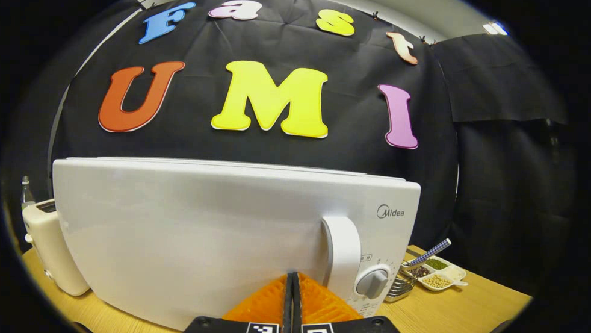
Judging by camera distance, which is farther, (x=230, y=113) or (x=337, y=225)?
(x=230, y=113)

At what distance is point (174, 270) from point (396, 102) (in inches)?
32.38

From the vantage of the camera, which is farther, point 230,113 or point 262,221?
point 230,113

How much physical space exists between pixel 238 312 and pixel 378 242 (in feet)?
0.42

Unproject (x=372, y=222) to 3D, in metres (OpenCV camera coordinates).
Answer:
(0.063, 0.050, 0.141)

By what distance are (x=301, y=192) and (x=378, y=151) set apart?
0.57 metres

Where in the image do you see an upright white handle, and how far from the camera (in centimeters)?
(340, 255), 10.9 centimeters

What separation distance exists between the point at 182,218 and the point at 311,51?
0.75m

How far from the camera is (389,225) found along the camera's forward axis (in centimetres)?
14.5

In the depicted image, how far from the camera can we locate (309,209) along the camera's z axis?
0.13 metres

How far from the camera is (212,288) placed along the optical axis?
0.12 metres

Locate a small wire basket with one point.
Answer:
(400, 284)

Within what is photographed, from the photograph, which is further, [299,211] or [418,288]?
[418,288]

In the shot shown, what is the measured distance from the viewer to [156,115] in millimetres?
468

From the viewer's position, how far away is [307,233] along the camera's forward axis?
13.0 centimetres

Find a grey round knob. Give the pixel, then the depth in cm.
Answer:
[372,282], 14.2 cm

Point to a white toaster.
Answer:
[47,247]

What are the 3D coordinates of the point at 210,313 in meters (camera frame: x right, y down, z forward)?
(-0.081, 0.151, 0.115)

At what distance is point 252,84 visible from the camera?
55.5 cm

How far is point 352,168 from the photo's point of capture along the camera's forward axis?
59.8 centimetres

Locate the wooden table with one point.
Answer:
[455, 317]

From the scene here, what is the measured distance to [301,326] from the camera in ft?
0.19
